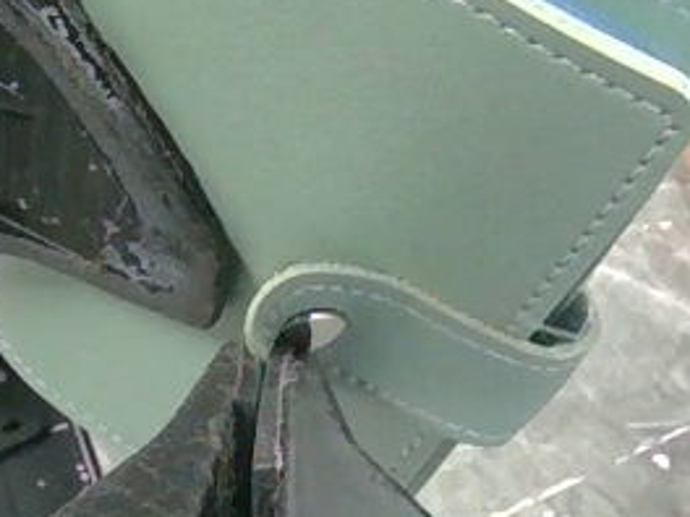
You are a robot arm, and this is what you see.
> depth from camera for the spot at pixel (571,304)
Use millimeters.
144
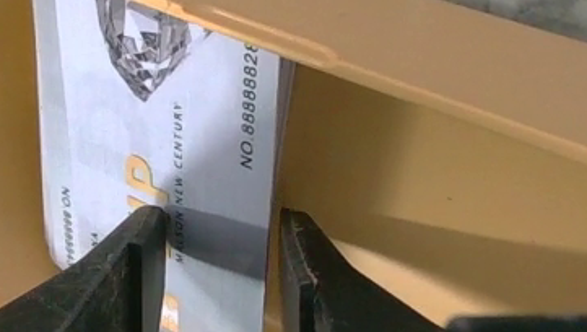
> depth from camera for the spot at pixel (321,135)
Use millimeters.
148
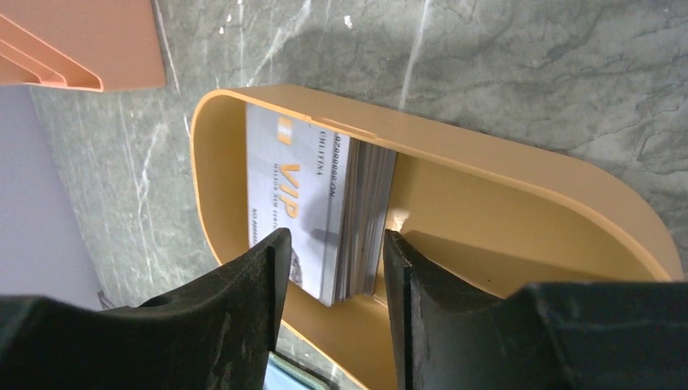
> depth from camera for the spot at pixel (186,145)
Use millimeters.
267
